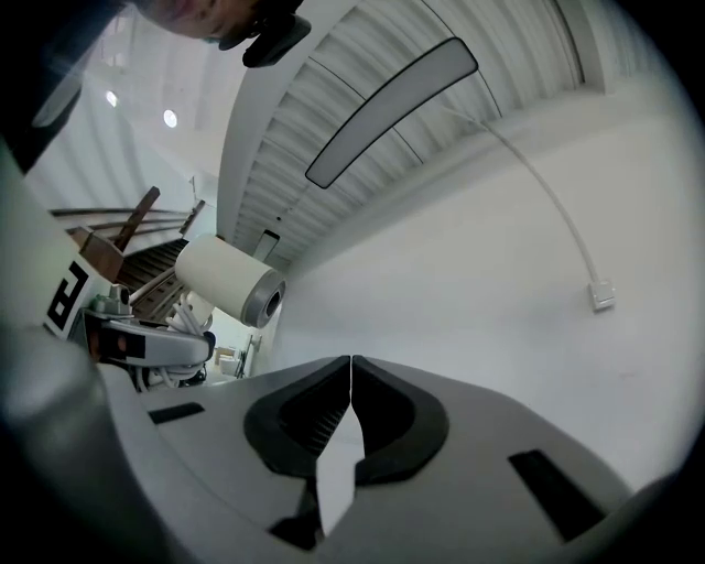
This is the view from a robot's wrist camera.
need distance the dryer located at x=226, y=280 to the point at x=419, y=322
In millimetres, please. about 690 mm
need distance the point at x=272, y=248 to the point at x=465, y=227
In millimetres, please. about 1959 mm
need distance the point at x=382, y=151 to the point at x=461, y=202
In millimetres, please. about 746 mm
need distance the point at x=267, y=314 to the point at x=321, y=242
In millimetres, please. about 1750 mm
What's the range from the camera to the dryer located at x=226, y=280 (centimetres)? about 13.8 cm
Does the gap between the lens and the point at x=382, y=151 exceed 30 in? yes
